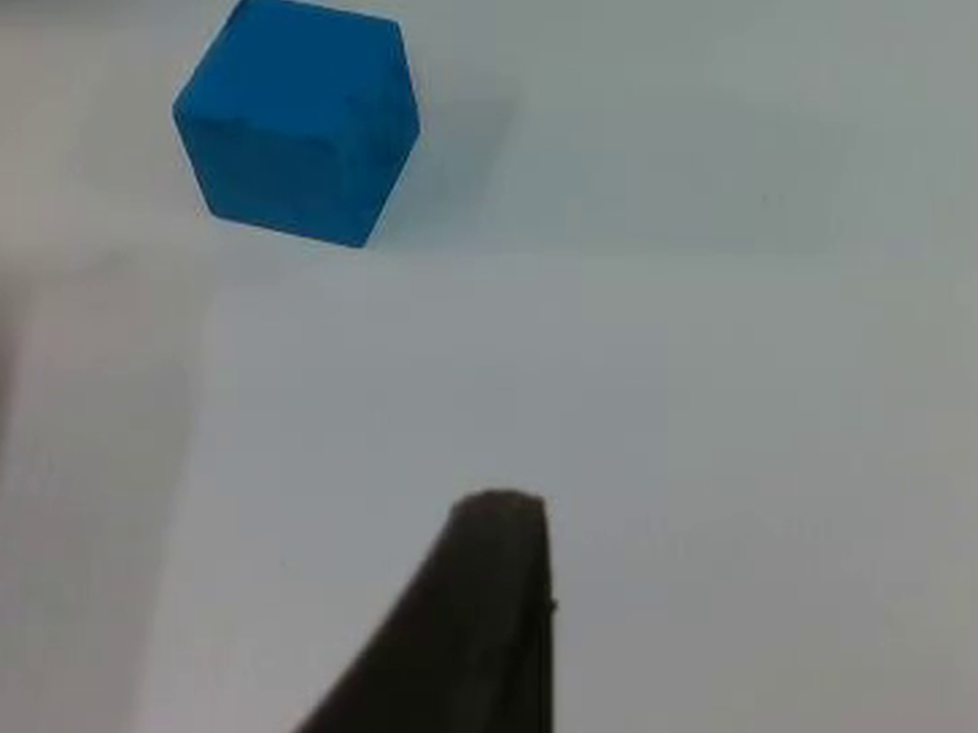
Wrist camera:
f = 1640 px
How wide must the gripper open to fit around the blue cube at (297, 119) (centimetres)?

That'd be about 7.4 cm.

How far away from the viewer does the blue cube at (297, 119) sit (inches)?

I'd say 17.7 in.

